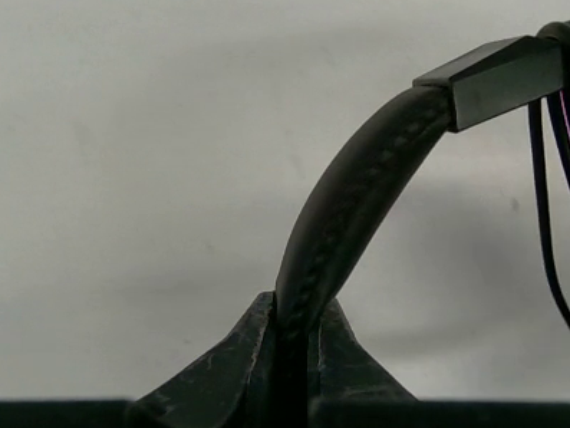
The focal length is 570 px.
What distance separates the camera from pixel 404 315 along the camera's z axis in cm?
30.4

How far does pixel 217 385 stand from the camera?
0.278ft

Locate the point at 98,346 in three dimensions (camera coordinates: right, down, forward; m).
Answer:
(-0.102, 0.073, 0.311)

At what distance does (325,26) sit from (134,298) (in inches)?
7.19

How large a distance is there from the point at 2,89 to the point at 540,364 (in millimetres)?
334

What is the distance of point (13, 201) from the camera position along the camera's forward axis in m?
0.319

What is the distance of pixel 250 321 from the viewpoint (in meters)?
0.119

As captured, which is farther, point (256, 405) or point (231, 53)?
point (231, 53)

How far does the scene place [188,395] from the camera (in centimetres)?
8.0

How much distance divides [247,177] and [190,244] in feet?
0.159

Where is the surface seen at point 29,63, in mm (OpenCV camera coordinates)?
(-141, -82, 323)

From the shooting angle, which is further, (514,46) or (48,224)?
(48,224)

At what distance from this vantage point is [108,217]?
315mm

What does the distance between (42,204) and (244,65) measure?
0.135 meters

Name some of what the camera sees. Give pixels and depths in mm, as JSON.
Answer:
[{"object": "squared bracket", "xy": [493, 79], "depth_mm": 107}]

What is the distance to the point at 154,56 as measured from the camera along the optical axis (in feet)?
1.050

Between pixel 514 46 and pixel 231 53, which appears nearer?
pixel 514 46

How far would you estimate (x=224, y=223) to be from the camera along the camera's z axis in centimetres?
31.2
